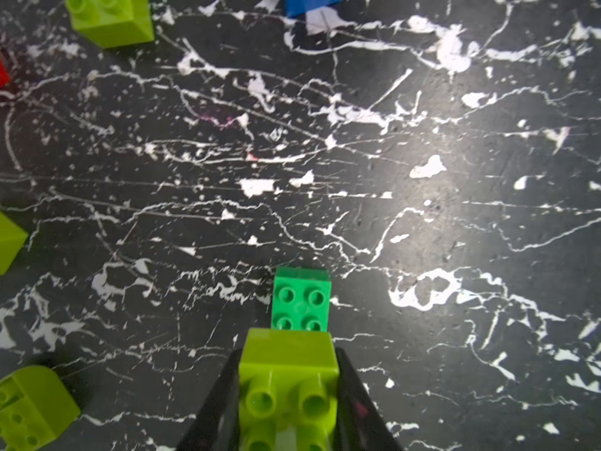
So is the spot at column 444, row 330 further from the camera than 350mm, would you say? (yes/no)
No.
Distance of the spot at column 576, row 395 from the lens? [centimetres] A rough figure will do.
It's 18cm away.
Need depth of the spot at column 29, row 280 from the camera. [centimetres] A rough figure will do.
Depth: 16cm.
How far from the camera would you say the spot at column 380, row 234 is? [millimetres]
157mm.
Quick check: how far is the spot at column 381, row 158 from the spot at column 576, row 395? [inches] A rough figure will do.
It comes to 8in.
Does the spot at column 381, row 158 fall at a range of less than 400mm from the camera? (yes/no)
Yes.
